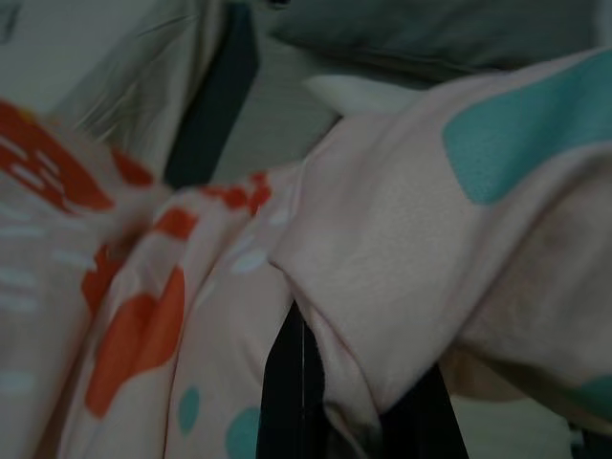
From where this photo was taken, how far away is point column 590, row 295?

Around 6.5 centimetres

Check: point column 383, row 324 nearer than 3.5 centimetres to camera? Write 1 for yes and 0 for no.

0

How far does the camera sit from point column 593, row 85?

Around 6.4 centimetres

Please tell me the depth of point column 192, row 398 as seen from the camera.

Around 10.9 centimetres

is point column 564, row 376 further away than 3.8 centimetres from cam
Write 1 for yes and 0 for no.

1

